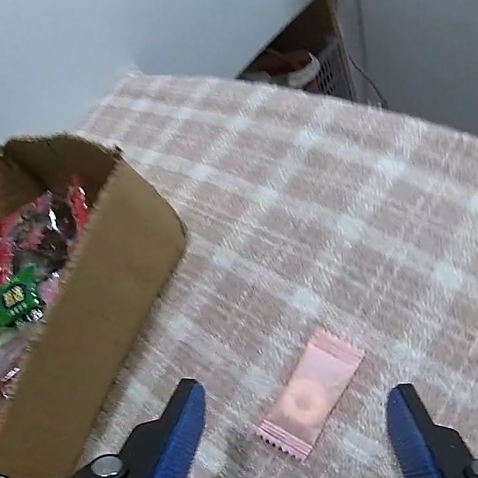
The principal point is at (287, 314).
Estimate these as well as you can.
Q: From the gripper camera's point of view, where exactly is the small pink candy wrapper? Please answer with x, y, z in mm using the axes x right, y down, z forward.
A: (8, 42, 147)
